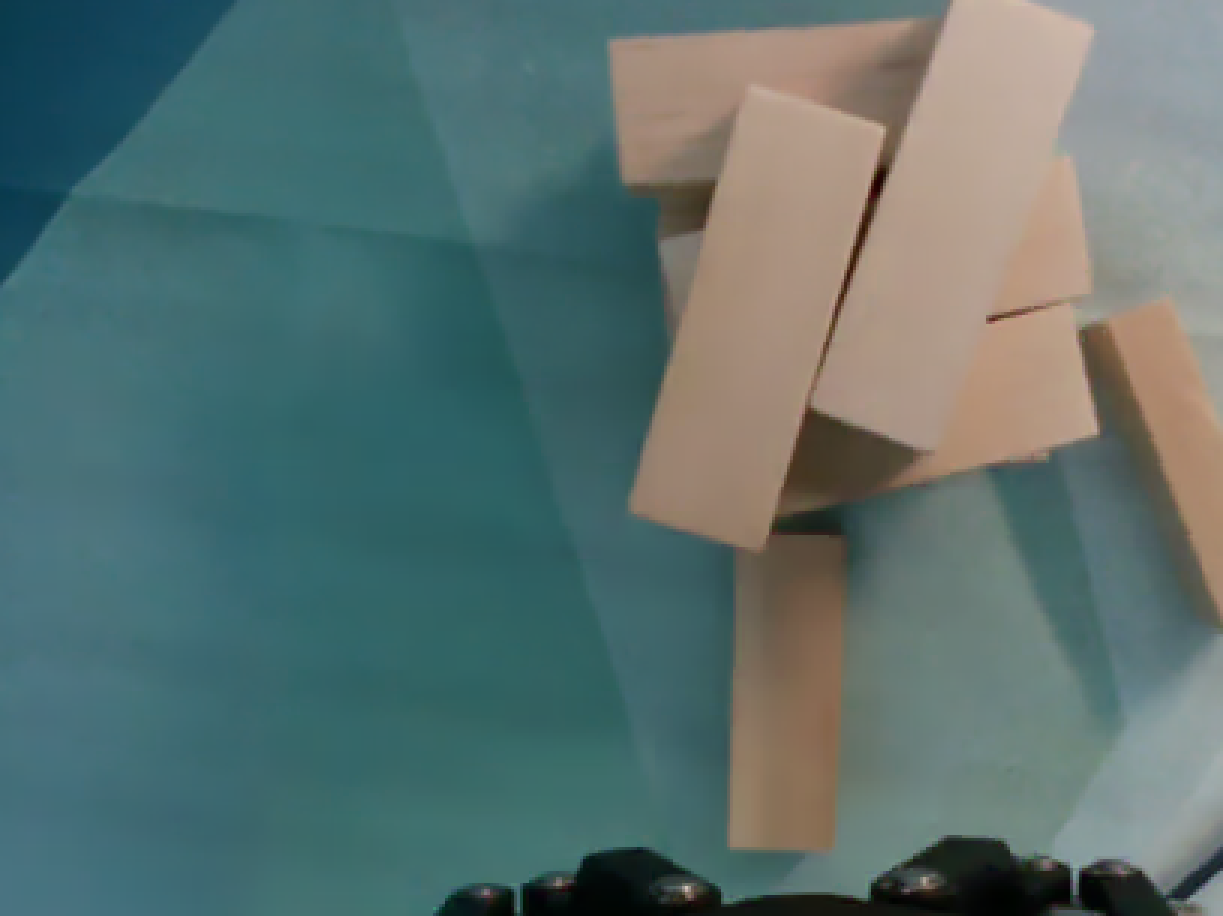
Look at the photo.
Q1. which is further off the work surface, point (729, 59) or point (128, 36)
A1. Point (729, 59).

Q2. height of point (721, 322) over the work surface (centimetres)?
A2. 8.8cm.

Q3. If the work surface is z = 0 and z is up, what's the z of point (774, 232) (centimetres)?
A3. 8.7cm.

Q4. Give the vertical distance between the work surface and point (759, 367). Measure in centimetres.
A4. 8.9cm.

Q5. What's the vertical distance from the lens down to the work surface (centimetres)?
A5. 33.5cm.

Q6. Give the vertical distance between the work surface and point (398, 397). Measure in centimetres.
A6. 0.0cm.

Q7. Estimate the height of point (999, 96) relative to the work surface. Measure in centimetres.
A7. 8.7cm.

